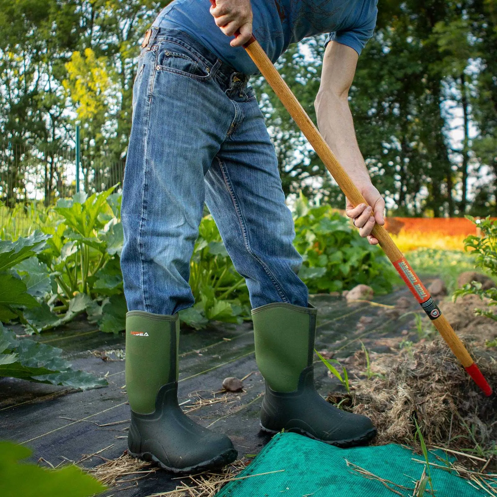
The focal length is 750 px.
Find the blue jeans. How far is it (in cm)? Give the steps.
Location: (194, 171)
Edges: (174, 29), (254, 306)
Apparent span = sqrt((254 - 174)**2 + (306 - 29)**2) = 288 px
True span ~ 70.9 cm
Depth = focal length * true span / apparent span = 750 * 70.9 / 288 = 184.6 cm
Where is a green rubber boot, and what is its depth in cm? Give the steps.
Location: (161, 401)
Edges: (131, 310), (190, 471)
Apparent span = sqrt((190 - 131)**2 + (471 - 310)**2) = 171 px
True span ~ 41.8 cm
Depth = focal length * true span / apparent span = 750 * 41.8 / 171 = 183.3 cm
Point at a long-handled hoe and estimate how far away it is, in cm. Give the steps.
Location: (360, 200)
Edges: (213, 0), (491, 394)
Apparent span = sqrt((491 - 213)**2 + (394 - 0)**2) = 482 px
True span ~ 124.6 cm
Depth = focal length * true span / apparent span = 750 * 124.6 / 482 = 193.9 cm
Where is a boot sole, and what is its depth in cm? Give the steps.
Location: (330, 443)
Edges: (261, 429), (372, 438)
Apparent span = sqrt((372 - 261)**2 + (438 - 429)**2) = 111 px
True span ~ 29.6 cm
Depth = focal length * true span / apparent span = 750 * 29.6 / 111 = 200.0 cm
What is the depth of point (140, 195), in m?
1.812
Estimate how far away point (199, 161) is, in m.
1.857
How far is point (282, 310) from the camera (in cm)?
200.4
